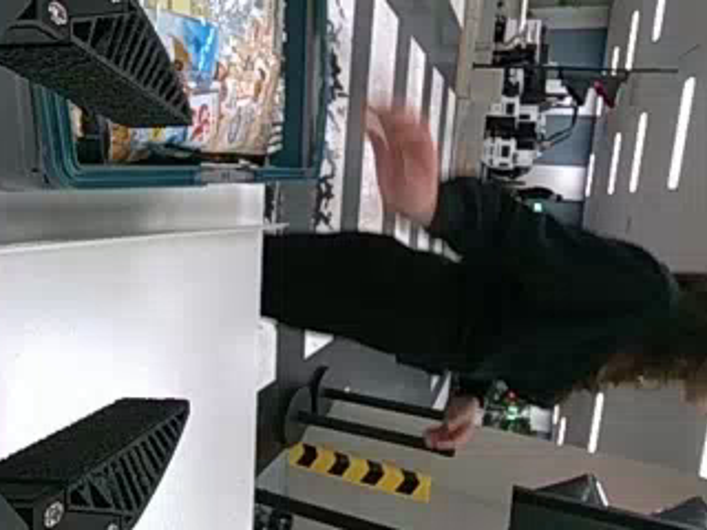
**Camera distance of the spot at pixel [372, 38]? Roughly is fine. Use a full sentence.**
The camera is separated from the spot at pixel [372, 38] by 307 cm.

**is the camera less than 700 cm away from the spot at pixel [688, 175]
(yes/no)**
yes

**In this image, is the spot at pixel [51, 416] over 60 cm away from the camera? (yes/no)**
no

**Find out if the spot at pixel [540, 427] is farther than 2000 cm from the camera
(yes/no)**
no

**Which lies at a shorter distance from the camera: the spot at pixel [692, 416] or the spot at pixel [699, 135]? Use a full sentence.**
Between the spot at pixel [692, 416] and the spot at pixel [699, 135], the one more in the foreground is the spot at pixel [692, 416].

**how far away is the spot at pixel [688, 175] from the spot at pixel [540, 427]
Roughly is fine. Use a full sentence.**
The straight-line distance between the spot at pixel [540, 427] and the spot at pixel [688, 175] is 780 cm.

